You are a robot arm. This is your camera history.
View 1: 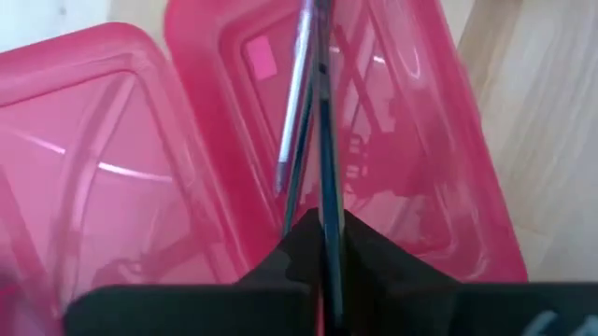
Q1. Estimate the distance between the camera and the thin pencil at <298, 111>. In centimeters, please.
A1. 19.2 cm

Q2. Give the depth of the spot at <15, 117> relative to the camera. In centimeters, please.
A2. 22.3 cm

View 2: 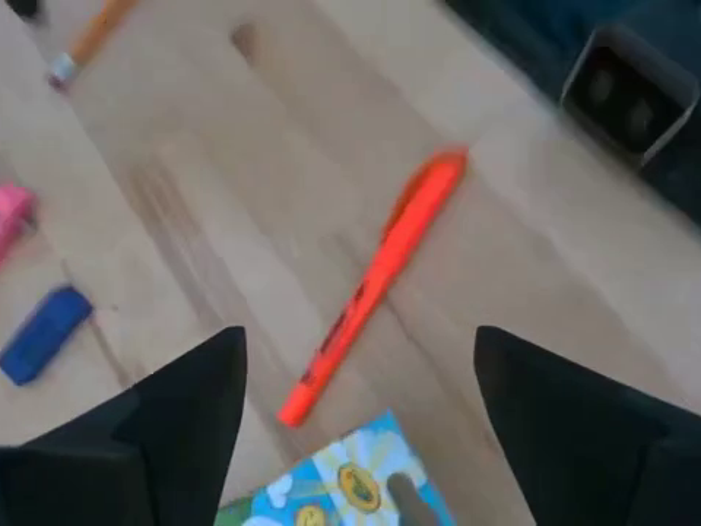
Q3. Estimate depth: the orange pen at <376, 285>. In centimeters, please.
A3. 19.5 cm

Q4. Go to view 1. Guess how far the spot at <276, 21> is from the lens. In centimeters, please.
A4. 19.0 cm

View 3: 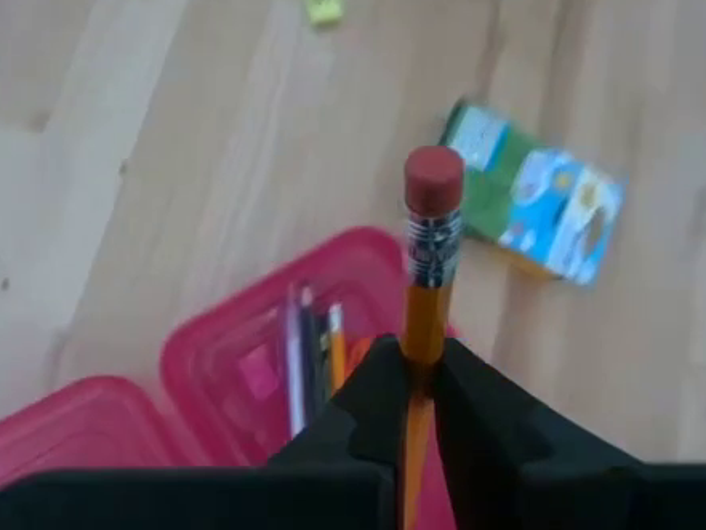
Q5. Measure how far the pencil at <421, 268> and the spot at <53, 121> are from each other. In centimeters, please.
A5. 28.5 cm

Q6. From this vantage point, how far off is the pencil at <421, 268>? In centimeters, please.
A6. 8.1 cm

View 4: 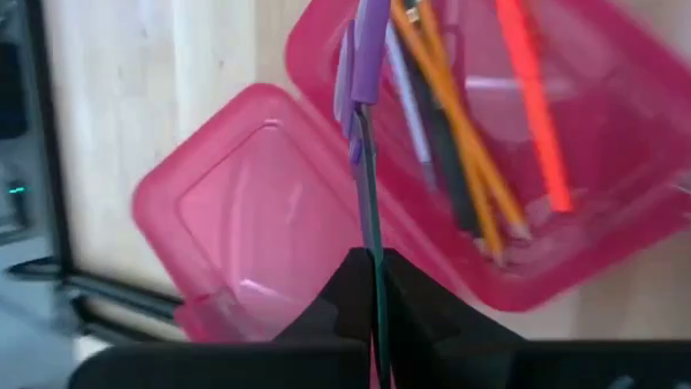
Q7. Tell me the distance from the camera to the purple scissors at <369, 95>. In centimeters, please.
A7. 9.9 cm

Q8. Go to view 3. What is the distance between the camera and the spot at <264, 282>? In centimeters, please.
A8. 29.3 cm

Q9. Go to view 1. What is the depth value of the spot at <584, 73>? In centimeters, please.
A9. 17.0 cm

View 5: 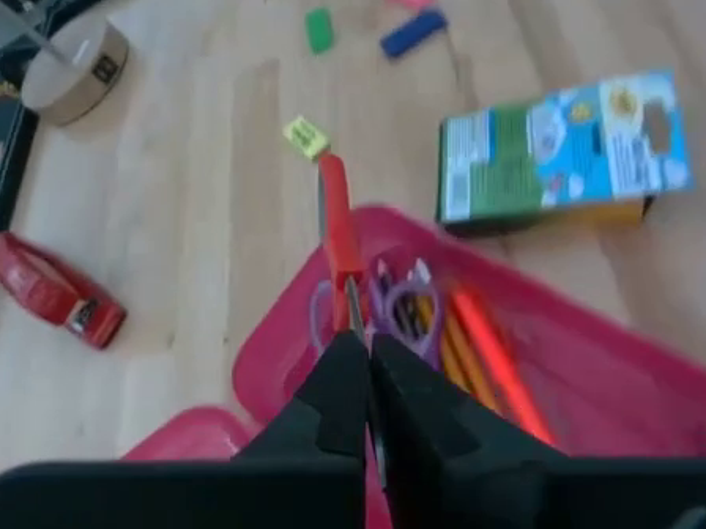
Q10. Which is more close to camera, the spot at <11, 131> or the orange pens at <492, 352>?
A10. The orange pens at <492, 352>

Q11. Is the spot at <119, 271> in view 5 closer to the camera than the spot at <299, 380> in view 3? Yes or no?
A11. No

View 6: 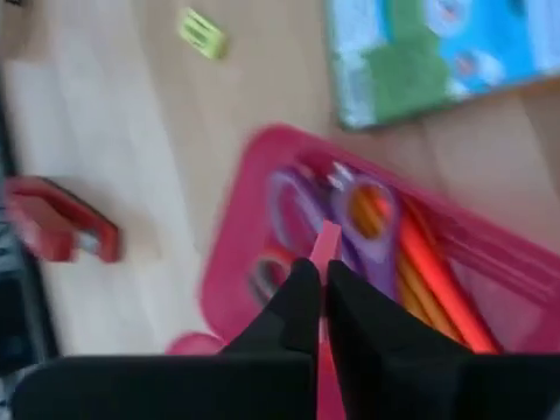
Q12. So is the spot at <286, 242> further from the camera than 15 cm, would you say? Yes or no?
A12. Yes

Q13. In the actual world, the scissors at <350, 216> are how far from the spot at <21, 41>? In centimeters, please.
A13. 48.7 cm

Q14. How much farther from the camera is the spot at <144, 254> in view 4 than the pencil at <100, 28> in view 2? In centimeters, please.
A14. 12.4 cm

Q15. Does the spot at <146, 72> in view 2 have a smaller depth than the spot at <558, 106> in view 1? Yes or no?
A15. No

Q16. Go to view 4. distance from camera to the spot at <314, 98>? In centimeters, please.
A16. 27.1 cm

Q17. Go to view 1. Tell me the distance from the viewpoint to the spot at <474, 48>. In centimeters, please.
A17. 17.7 cm

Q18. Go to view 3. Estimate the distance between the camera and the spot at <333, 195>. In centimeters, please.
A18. 31.3 cm

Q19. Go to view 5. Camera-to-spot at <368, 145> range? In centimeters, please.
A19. 36.2 cm

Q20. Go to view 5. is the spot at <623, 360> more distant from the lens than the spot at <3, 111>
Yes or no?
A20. No

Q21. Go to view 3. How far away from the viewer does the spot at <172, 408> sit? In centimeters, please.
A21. 27.8 cm

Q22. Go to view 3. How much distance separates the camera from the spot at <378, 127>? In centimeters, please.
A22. 32.4 cm

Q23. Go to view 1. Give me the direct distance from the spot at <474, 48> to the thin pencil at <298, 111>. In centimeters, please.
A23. 11.1 cm

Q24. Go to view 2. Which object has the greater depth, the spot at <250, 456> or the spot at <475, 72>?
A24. The spot at <475, 72>

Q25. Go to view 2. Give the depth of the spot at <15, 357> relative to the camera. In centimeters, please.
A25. 21.4 cm

